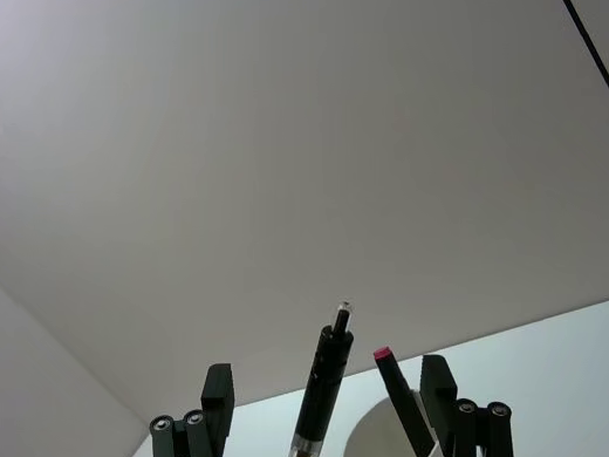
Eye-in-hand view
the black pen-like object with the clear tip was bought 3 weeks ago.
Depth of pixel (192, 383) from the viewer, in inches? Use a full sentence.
The camera is separated from pixel (192, 383) by 32.8 inches.

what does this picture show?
two black gripper fingers at the bottom of the view with a couple of dark pen-like objects between them, against a plain greyish surface and a pale blue-white area.

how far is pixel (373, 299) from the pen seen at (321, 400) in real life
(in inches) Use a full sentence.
The estimated distance from pixel (373, 299) to the pen seen at (321, 400) is 16.8 inches.

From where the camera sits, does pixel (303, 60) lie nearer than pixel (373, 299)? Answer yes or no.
yes

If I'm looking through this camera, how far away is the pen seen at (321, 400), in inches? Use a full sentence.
The pen seen at (321, 400) sits 6.7 inches from the camera.

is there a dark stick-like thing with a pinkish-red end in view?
yes, there's a dark stick with a pinkish-red end near the bottom.

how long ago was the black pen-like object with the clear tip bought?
3 weeks ago

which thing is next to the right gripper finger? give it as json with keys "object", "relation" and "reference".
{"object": "dark stick with a pinkish-red tip", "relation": "next to", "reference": "right gripper finger"}

